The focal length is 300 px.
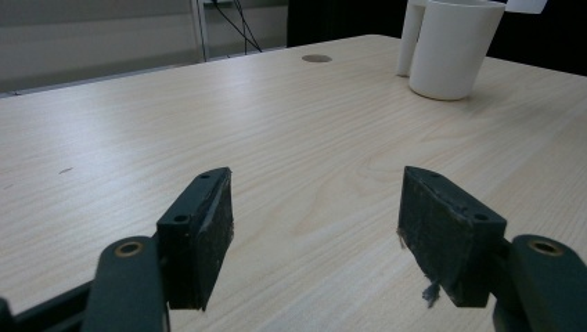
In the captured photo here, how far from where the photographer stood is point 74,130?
265 millimetres

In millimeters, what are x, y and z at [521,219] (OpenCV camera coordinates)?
(141, 33, 185)

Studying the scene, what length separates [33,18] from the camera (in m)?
1.105

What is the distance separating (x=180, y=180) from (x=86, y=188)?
0.060 meters

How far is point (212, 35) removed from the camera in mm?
1539

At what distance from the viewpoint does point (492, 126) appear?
0.291 metres

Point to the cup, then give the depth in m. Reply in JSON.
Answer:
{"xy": [452, 47], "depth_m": 0.307}

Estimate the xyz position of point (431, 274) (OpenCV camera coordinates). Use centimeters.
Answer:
(3.9, 3.0, 8.4)

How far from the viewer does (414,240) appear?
0.093 meters

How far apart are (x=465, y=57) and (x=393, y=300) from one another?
278 millimetres

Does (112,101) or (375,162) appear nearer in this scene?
(375,162)

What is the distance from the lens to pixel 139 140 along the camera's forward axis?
0.252m

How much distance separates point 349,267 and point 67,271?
139mm

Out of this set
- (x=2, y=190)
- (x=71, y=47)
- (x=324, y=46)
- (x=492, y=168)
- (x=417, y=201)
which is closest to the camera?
(x=417, y=201)

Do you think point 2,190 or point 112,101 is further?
point 112,101

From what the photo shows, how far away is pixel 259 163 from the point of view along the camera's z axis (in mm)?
228

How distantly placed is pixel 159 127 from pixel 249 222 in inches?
5.91

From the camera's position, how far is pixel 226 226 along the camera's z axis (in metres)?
0.094
